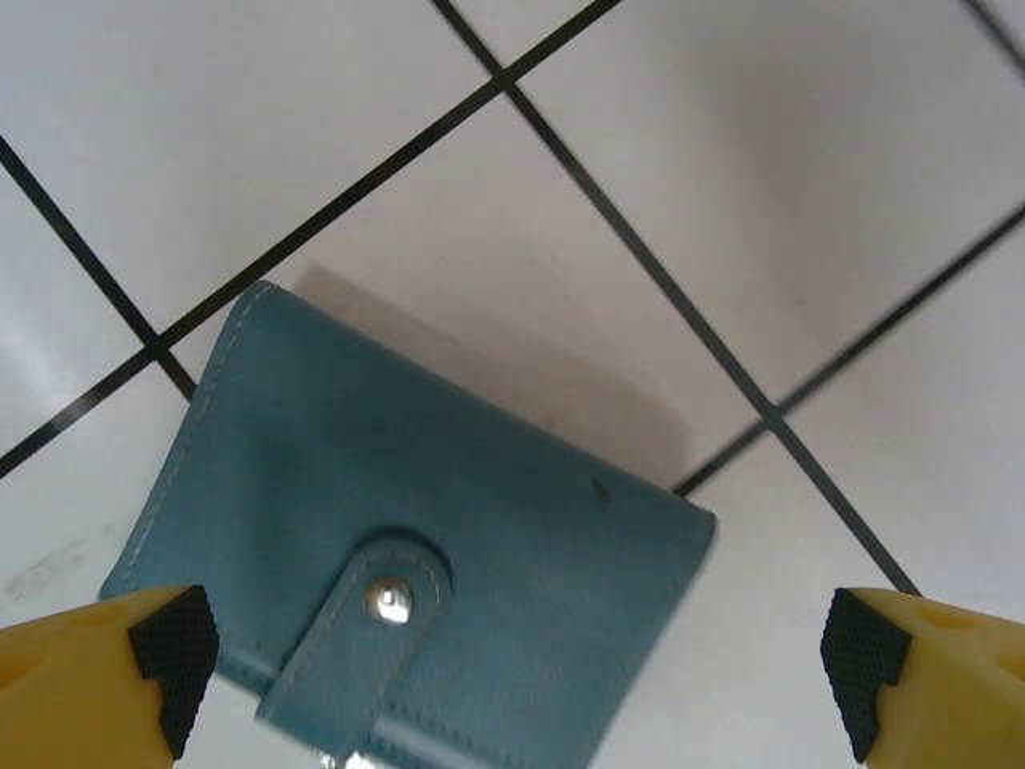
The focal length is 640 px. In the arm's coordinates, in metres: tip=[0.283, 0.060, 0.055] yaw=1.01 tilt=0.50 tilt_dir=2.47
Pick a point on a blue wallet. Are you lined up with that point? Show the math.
Blue wallet: pixel (442, 588)
Spot straight below the gripper: (508, 569)
Offset right in the picture ≈ -0.012 m
Offset up in the picture ≈ -0.004 m
Picture right, in the arm's axes = (cos(yaw), sin(yaw)) = (cos(1.01), sin(1.01)) = (0.532, 0.847)
Picture up, in the arm's axes = (-sin(yaw), cos(yaw)) = (-0.847, 0.532)
Move = offset right · picture right + offset up · picture up = -0.012 · (0.532, 0.847) + (-0.004) · (-0.847, 0.532) = (-0.003, -0.012) m
New position = tip + move = (0.283, 0.060) + (-0.003, -0.012) = (0.280, 0.048) m
Distance to move = √((-0.003)² + (-0.012)²) = 0.012 m
Lined up (within 0.02 m)? 0.012 < 0.02, so yes
